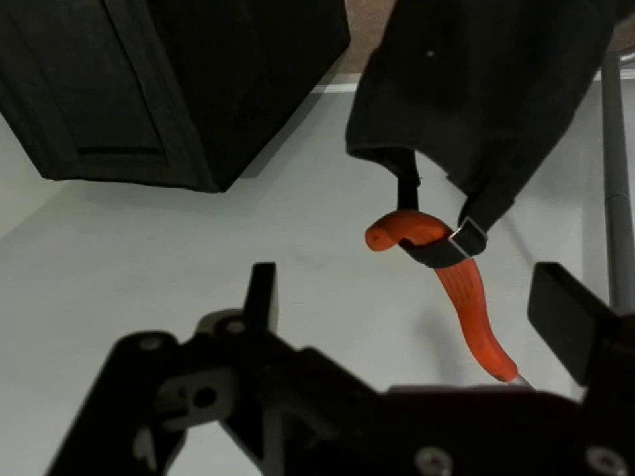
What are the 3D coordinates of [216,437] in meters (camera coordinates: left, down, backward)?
(0.131, 0.258, -0.627)

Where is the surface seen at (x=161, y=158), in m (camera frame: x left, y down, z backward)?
(0.287, -0.146, -0.889)

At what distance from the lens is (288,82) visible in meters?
1.06

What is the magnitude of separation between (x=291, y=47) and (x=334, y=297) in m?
0.58

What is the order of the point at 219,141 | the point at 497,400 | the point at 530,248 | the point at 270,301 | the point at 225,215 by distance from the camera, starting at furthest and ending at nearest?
the point at 225,215, the point at 219,141, the point at 530,248, the point at 270,301, the point at 497,400

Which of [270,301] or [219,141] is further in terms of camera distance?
[219,141]

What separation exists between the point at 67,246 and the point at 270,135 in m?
0.52

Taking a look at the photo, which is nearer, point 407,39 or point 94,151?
point 407,39

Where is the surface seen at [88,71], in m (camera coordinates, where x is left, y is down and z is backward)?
(0.390, -0.285, -0.830)

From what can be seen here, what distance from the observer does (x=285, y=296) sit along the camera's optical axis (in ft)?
2.65

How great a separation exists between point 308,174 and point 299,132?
8.12 inches

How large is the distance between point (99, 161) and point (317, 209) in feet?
1.47

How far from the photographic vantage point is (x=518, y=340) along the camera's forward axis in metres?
0.64

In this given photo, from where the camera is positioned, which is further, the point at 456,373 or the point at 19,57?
the point at 19,57

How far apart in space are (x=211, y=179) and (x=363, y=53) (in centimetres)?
70.4

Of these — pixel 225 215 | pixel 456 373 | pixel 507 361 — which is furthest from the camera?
pixel 225 215

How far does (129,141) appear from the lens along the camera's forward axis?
89.8 cm

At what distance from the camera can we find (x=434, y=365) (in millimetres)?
646

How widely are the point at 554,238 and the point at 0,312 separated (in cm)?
101.8

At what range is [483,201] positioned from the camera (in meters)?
0.25

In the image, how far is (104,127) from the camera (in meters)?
0.90

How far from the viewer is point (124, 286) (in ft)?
3.02

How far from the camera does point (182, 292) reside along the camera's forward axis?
872mm
